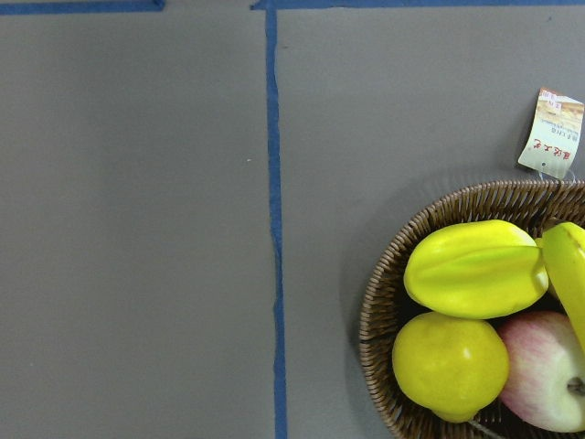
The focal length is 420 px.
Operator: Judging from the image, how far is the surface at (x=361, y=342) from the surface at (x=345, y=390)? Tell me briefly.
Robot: About 6.5 centimetres apart.
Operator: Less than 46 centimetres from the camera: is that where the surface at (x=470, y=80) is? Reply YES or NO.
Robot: YES
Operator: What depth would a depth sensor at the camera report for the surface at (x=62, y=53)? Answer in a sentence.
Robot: I'd say 34.7 centimetres.
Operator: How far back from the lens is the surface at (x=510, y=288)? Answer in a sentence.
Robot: The depth is 29.0 centimetres.
